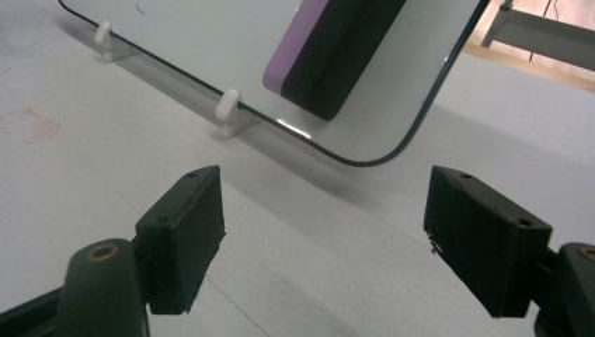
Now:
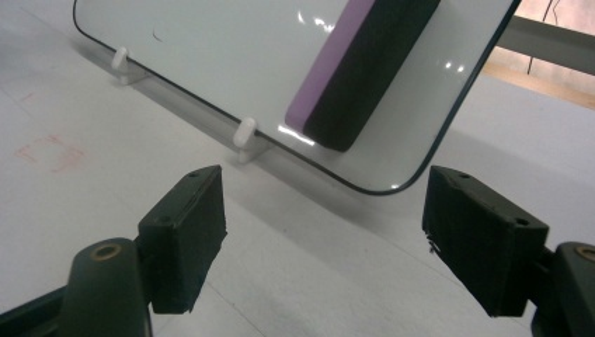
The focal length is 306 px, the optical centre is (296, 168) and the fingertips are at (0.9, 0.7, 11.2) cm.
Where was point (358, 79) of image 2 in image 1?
[339, 39]
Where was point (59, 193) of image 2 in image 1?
[33, 164]
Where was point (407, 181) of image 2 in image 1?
[393, 150]
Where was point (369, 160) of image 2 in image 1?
[354, 131]
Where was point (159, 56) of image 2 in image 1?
[143, 30]
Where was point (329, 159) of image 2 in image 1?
[312, 129]
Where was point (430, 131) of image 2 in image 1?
[416, 98]
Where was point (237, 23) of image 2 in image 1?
out of view
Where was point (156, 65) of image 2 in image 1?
[140, 39]
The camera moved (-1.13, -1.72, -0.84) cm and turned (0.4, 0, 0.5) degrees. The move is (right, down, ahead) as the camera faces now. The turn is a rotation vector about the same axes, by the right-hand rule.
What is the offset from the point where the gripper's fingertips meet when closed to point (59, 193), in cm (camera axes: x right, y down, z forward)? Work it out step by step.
Match in image 1: (33, 164)
Lens distortion: small
Corrected for the turn = (33, 164) rotated by (-0.4, 0, -0.5) degrees = (33, 168)
Parallax in x = 33 - 59 = -26 px
Pixels from centre = 33 - 296 = -263 px
Depth = (focal length × move right - pixels from centre × move ahead) / parallax = (306 × (-1.13) - (-263) × (-0.84)) / (-26) = (-345.78 - 220.92) / (-26) = -566.7 / (-26) = 21.8 cm
Right of the camera ≈ -17.1 cm
Down from the camera ≈ 1.8 cm
From the fingertips = (right, down, depth) - fingertips = (-17.1, 1.8, 21.8) - (0.9, 0.7, 11.2) = (-18.0, 1.1, 10.6) cm
Between the fingers? no
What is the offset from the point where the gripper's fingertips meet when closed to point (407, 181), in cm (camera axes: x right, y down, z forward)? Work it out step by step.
Match in image 1: (393, 150)
Lens distortion: small
Corrected for the turn = (393, 150) rotated by (-0.4, 0, -0.5) degrees = (393, 151)
Parallax in y = 151 - 181 = -30 px
Pixels from centre = 151 - 168 = -17 px
Depth = (focal length × move down - pixels from centre × move ahead) / parallax = (306 × (-1.72) - (-17) × (-0.84)) / (-30) = (-526.32 - 14.28) / (-30) = -540.6 / (-30) = 18.0 cm
Right of the camera = (x - centre x) × depth / focal length = (407 - 296) × 18.0 / 306 = 6.5 cm
Down from the camera = (y - centre y) × depth / focal length = (181 - 168) × 18.0 / 306 = 0.8 cm
From the fingertips = (right, down, depth) - fingertips = (6.5, 0.8, 18.0) - (0.9, 0.7, 11.2) = (5.6, 0.1, 6.8) cm
Between the fingers? no
